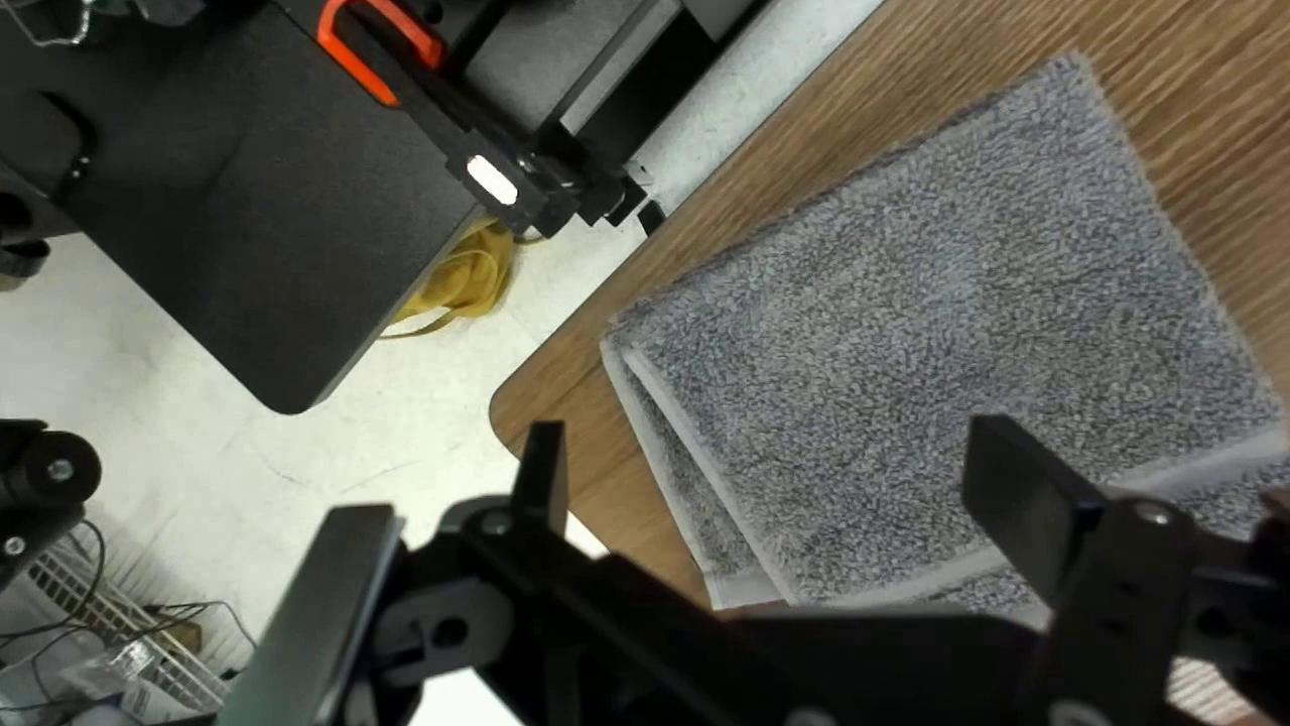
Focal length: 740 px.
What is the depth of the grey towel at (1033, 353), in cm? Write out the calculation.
Actual size ≈ 17.6 cm
Opposite edges: (736, 524), (1197, 259)
Size in the image = √((1197 − 736)² + (524 − 259)²) = 532 px
Depth = focal length × actual size / size in the image = 740 × 17.6 / 532 = 24.5 cm
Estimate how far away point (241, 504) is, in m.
1.29
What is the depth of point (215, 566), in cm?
133.3
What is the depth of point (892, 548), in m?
0.27
